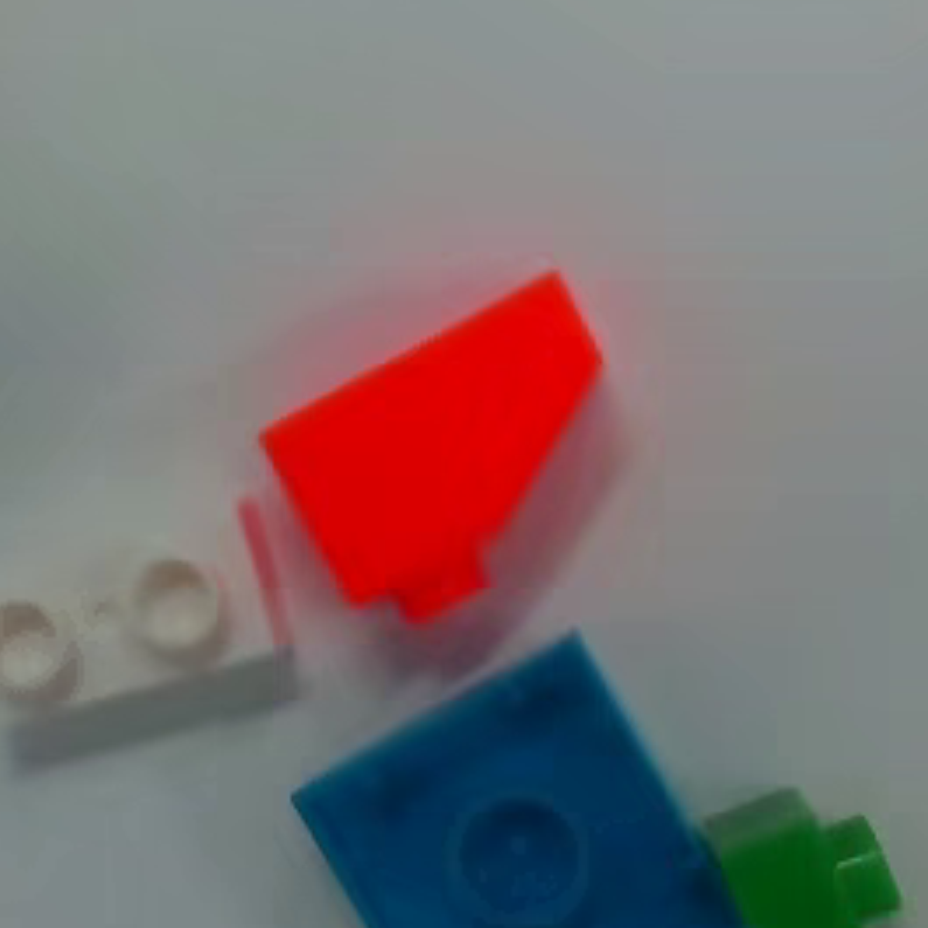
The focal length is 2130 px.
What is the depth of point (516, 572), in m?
0.21
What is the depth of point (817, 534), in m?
0.20
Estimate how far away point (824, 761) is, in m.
0.20
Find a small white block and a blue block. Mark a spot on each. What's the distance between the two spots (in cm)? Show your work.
Small white block: pixel (127, 628), depth ~ 20.5 cm
Blue block: pixel (509, 845), depth ~ 20.1 cm
Difference in the image plane ~ 4.1 cm
Depth difference = 20.5 - 20.1 = 0.4 cm
Straight-line distance = sqrt(difference in the image plane**2 + depth difference**2) = sqrt(4.1**2 + 0.4**2) = 4.1 cm
